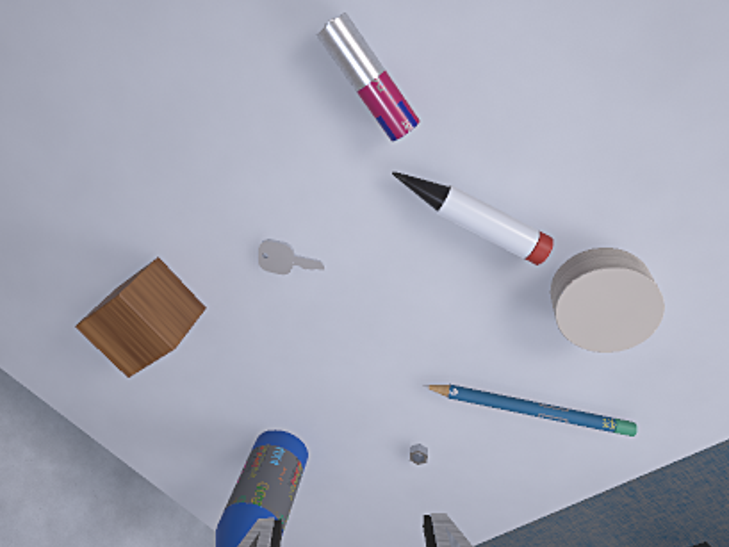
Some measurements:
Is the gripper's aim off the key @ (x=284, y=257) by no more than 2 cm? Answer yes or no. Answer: no
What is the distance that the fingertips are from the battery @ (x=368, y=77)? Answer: 20.2 cm
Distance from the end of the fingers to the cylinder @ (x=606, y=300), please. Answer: 21.2 cm
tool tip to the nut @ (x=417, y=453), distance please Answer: 27.5 cm
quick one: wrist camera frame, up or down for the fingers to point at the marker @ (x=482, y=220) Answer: up
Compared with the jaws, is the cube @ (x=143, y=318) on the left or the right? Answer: left
